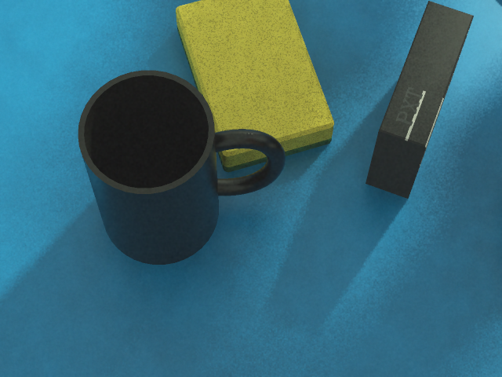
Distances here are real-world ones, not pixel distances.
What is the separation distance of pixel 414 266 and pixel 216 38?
17.5 cm

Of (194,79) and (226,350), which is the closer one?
(226,350)

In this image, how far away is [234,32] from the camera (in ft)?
2.260

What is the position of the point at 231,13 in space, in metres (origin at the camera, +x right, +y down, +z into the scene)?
(-0.011, -0.103, 0.694)

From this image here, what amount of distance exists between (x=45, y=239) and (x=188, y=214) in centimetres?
10.6

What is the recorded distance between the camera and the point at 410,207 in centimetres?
67.5

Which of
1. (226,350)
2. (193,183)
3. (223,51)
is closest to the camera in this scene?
(193,183)

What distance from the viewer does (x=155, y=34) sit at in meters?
0.717

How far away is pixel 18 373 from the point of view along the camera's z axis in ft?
2.090

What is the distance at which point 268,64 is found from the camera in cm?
68.1

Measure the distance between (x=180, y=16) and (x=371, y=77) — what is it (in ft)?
0.395

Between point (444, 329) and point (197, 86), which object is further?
point (197, 86)

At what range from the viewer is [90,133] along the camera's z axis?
0.594 m

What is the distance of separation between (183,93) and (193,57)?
9.4cm

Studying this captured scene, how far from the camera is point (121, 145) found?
648 millimetres

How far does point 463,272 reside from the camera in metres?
0.660

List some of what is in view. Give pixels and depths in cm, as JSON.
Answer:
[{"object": "box", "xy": [418, 99], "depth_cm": 61.9}]

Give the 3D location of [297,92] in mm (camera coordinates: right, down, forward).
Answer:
(27, -55, 674)
